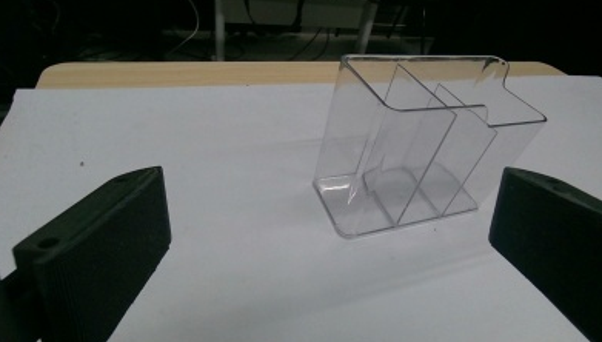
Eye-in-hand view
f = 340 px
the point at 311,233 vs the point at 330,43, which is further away the point at 330,43
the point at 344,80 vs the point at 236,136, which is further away the point at 236,136
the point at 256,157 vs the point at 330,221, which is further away the point at 256,157
